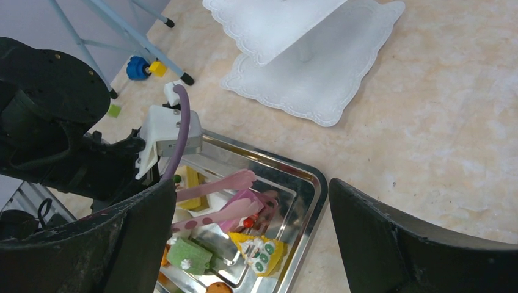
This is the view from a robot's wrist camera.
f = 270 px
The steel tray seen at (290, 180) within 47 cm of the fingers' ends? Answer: yes
